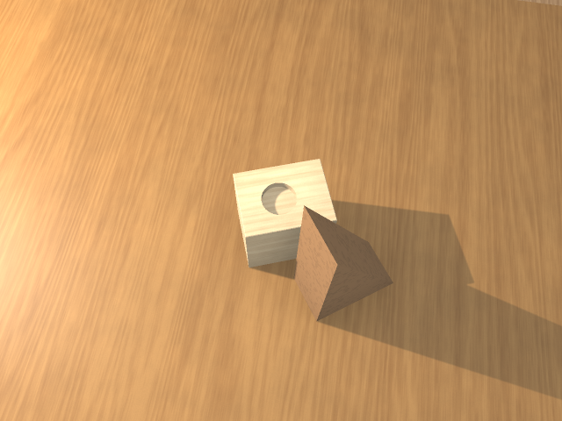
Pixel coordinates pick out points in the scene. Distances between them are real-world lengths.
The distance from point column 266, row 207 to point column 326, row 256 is 10.4 cm.
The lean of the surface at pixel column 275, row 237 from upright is 0 degrees.
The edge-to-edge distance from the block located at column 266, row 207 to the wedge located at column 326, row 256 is 0.8 cm.
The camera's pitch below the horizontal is 65 degrees.
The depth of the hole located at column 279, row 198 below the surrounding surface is 0.7 cm.
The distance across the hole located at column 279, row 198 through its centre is 2.8 cm.
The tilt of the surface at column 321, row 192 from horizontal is 0 degrees.
